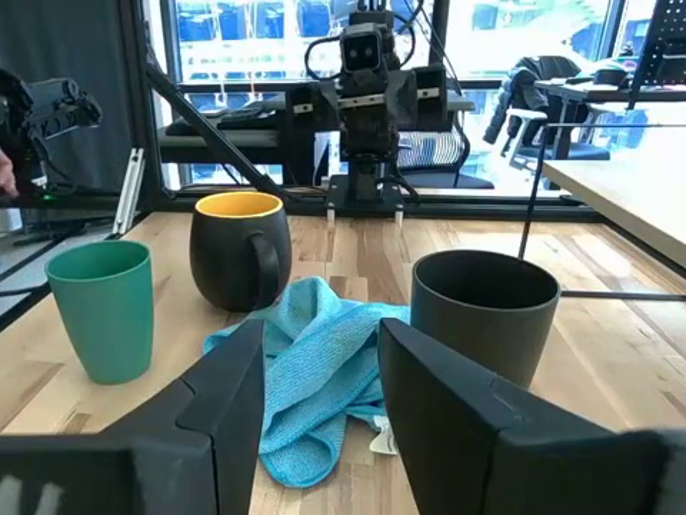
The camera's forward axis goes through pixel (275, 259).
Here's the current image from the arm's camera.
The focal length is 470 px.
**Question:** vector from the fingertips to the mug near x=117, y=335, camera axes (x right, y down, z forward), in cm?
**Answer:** (-13.7, 4.0, 24.5)

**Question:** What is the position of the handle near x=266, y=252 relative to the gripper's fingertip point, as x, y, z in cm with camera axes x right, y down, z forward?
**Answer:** (-2.6, -2.4, 30.6)

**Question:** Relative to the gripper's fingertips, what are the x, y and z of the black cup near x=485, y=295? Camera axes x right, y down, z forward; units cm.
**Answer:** (11.5, 0.4, 17.9)

